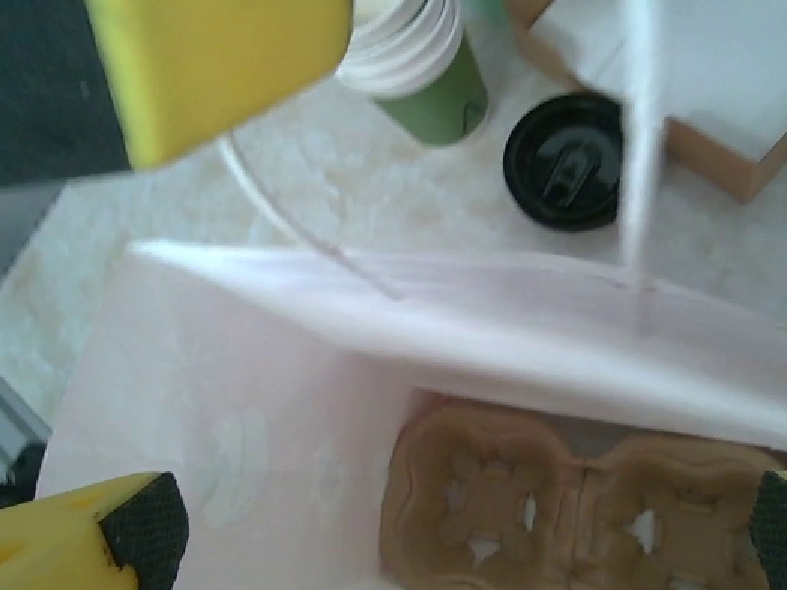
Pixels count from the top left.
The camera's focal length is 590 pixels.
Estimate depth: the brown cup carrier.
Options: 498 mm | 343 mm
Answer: 343 mm
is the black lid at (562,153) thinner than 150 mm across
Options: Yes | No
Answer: Yes
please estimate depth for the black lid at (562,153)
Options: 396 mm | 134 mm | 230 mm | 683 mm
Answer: 396 mm
